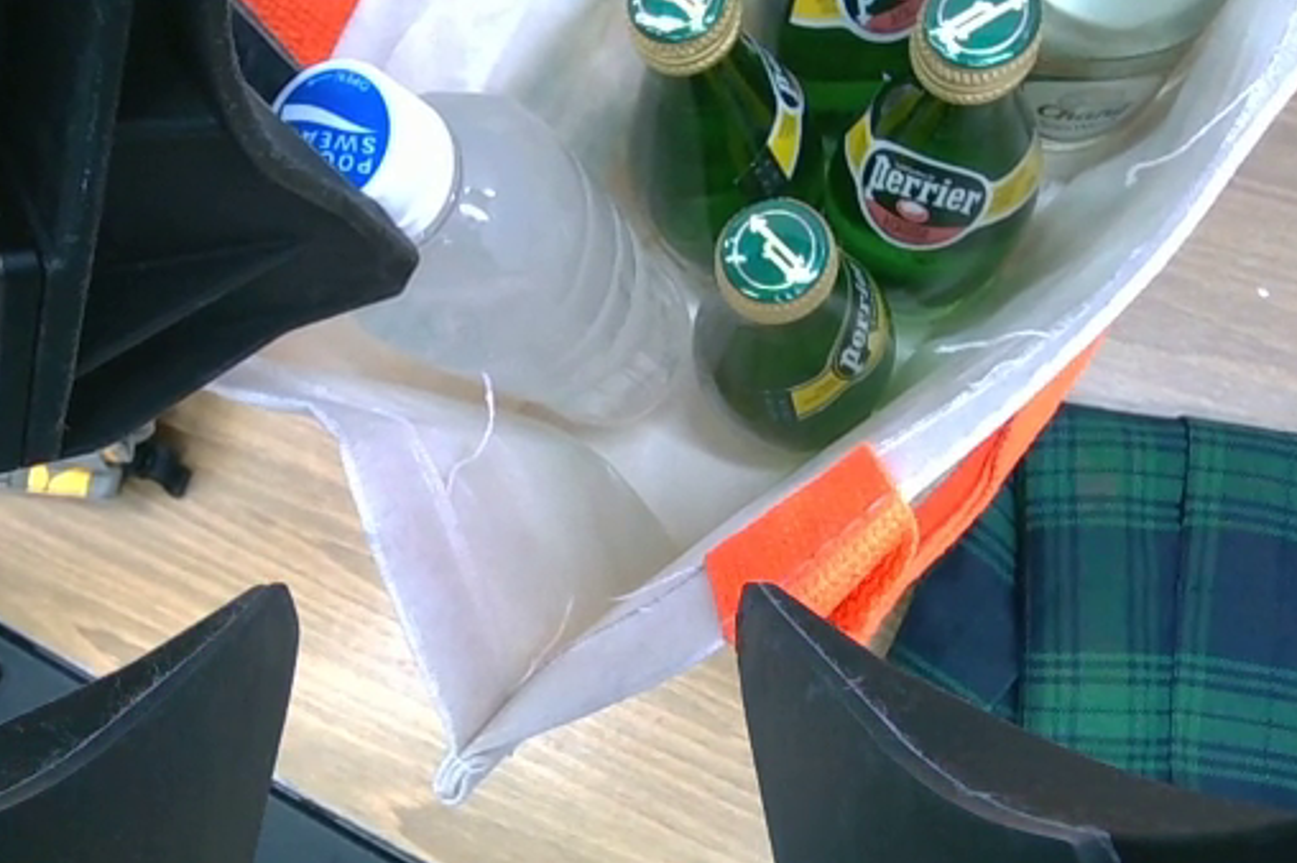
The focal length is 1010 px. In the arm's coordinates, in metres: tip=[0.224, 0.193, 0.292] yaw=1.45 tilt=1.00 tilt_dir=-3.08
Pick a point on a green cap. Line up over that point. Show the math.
Green cap: pixel (779, 254)
Where the gripper would land: (602, 602)
Gap right in the image ≈ 0.037 m
Gap up in the image ≈ 0.079 m
Image right, in the arm's axes = (cos(yaw), sin(yaw)) = (cos(1.45), sin(1.45)) = (0.121, 0.993)
Image up, in the arm's axes = (-sin(yaw), cos(yaw)) = (-0.993, 0.121)
Move = gap right × image right + gap up × image up = 0.037 × (0.121, 0.993) + 0.079 × (-0.993, 0.121) = (-0.074, 0.046) m
Goal = tip + move = (0.224, 0.193) + (-0.074, 0.046) = (0.150, 0.239) m
Length of the move = √((-0.074)² + 0.046²) = 0.087 m
Lined up to begin with (within 0.02 m)? 0.087 ≥ 0.02, so no
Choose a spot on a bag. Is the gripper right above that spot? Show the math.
Bag: pixel (562, 573)
Where the gripper would land: (602, 602)
Gap right in the image ≈ -0.021 m
Gap up in the image ≈ 0.007 m
Image right, in the arm's axes = (cos(yaw), sin(yaw)) = (cos(1.45), sin(1.45)) = (0.121, 0.993)
Image up, in the arm's axes = (-sin(yaw), cos(yaw)) = (-0.993, 0.121)
Move = gap right × image right + gap up × image up = -0.021 × (0.121, 0.993) + 0.007 × (-0.993, 0.121) = (-0.009, -0.020) m
Goal = tip + move = (0.224, 0.193) + (-0.009, -0.020) = (0.215, 0.173) m
Length of the move = √((-0.009)² + (-0.020)²) = 0.022 m
Lined up (within 0.02 m)? 0.022 ≥ 0.02, so no
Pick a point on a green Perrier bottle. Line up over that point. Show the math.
Green Perrier bottle: pixel (938, 172)
Where the gripper would land: (602, 602)
Gap right in the image ≈ 0.078 m
Gap up in the image ≈ 0.115 m
Image right, in the arm's axes = (cos(yaw), sin(yaw)) = (cos(1.45), sin(1.45)) = (0.121, 0.993)
Image up, in the arm's axes = (-sin(yaw), cos(yaw)) = (-0.993, 0.121)
Move = gap right × image right + gap up × image up = 0.078 × (0.121, 0.993) + 0.115 × (-0.993, 0.121) = (-0.105, 0.091) m
Goal = tip + move = (0.224, 0.193) + (-0.105, 0.091) = (0.119, 0.284) m
Length of the move = √((-0.105)² + 0.091²) = 0.139 m
Lined up to begin with (within 0.02 m)? 0.139 ≥ 0.02, so no
